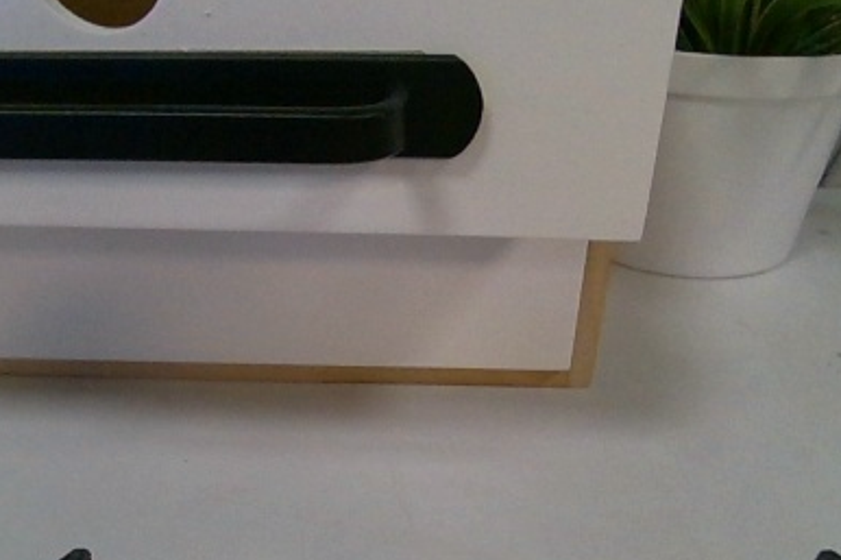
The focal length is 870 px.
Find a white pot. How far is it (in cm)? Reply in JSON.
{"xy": [750, 127], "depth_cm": 46.1}
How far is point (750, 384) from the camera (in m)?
0.42
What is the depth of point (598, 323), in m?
0.40
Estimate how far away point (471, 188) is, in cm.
26.3
